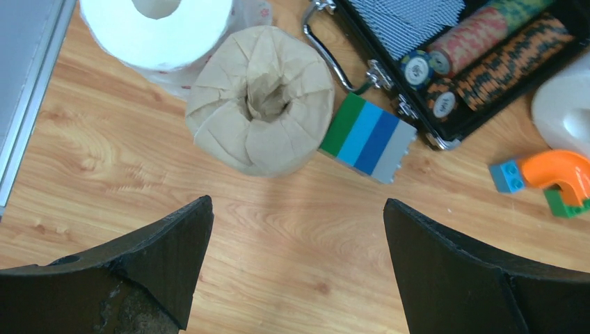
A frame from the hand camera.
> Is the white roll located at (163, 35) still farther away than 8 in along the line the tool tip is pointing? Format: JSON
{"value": false}
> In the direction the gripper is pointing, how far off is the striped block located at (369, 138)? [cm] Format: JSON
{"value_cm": 12.9}
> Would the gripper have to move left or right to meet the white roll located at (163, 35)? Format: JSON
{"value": "left"}
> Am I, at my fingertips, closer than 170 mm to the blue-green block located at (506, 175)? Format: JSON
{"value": false}
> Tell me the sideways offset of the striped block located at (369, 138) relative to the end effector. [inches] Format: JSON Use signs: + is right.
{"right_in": 2.7}
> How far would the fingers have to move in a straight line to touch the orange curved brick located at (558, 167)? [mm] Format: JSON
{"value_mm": 297}
